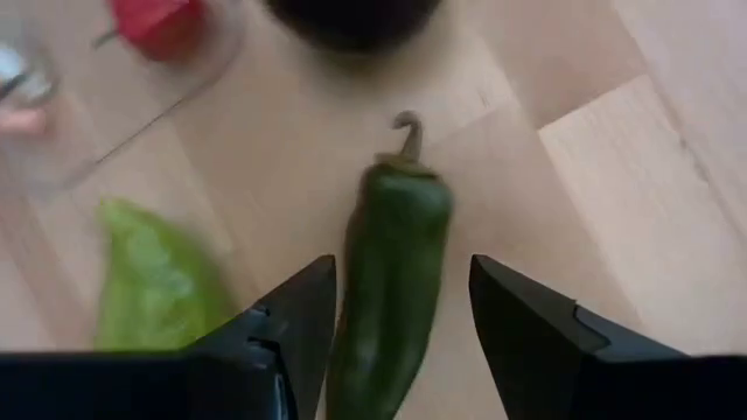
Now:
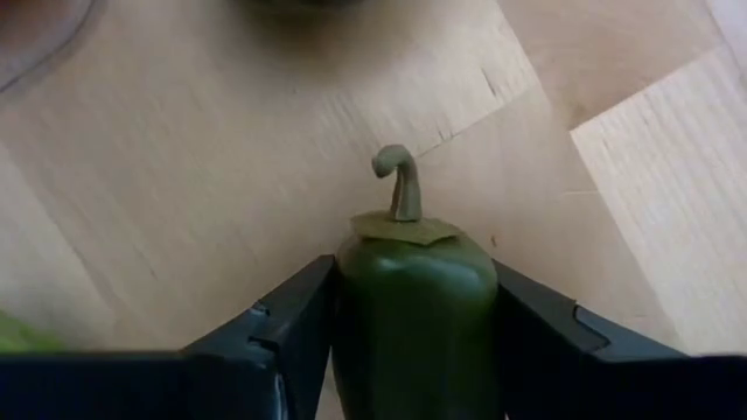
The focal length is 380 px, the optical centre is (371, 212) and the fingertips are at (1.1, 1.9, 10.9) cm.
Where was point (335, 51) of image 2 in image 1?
[383, 81]
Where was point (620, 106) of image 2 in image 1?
[572, 114]
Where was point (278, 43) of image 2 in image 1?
[347, 78]
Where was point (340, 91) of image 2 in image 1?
[384, 106]
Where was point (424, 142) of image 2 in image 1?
[437, 135]
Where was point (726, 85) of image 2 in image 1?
[648, 104]
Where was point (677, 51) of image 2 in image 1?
[613, 76]
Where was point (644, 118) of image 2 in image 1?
[590, 124]
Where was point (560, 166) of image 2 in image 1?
[530, 153]
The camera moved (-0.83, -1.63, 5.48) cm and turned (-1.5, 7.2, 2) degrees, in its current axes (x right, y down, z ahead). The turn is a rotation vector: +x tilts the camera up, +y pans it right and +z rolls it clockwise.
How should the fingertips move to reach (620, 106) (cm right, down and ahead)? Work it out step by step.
Match in image 1: (572, 114)
Lens distortion: small
Corrected for the turn = (572, 114) rotated by (1.5, -7.2, -2) degrees = (512, 103)
Disparity in x = 512 - 620 = -108 px
Pixels from centre = 512 - 371 = 141 px
Depth = (focal length * move right - pixels from centre * move ahead) / disparity = (380 * (-0.83) - 141 * 5.48) / (-108) = (-315.4 - 772.68) / (-108) = -1088.08 / (-108) = 10.1 cm
Right of the camera = (x - centre x) * depth / focal length = (620 - 371) * 10.1 / 380 = 6.6 cm
Down from the camera = (y - centre y) * depth / focal length = (106 - 212) * 10.1 / 380 = -2.8 cm
From the fingertips = (right, down, depth) - fingertips = (6.6, -2.8, 10.1) - (1.1, 1.9, 10.9) = (5.5, -4.7, -0.8) cm
Is that point where the fingertips would close? no
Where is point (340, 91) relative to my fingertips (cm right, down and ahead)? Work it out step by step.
Match in image 1: (384, 106)
Lens distortion: small
Corrected for the turn = (384, 106) rotated by (1.5, -7.2, -2) degrees = (332, 95)
Disparity in x = 332 - 340 = -8 px, too small to triangulate
Depth by eye: about 10.4 cm
Right of the camera = (x - centre x) * depth / focal length = (340 - 371) * 10.4 / 380 = -0.8 cm
Down from the camera = (y - centre y) * depth / focal length = (91 - 212) * 10.4 / 380 = -3.3 cm
From the fingertips = (right, down, depth) - fingertips = (-0.8, -3.3, 10.4) - (1.1, 1.9, 10.9) = (-1.9, -5.2, -0.5) cm
Is that point where the fingertips would close? no
